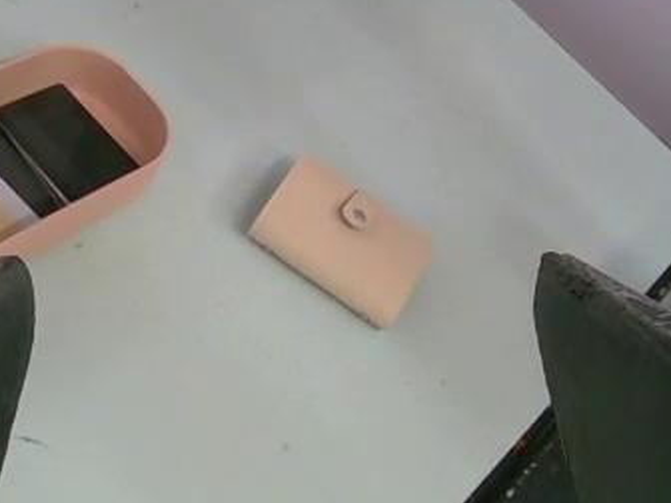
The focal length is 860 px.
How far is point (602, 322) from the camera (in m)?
0.118
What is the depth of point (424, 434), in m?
0.503
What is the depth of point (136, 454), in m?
0.432
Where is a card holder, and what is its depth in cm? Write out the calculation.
Pixel: (326, 226)
Opposite edges: (274, 192), (414, 288)
Span in pixels = sqrt((414 - 274)**2 + (288 - 192)**2) = 170 px
True span ~ 10.6 cm
Distance = focal length * true span / span in pixels = 860 * 10.6 / 170 = 53.6 cm
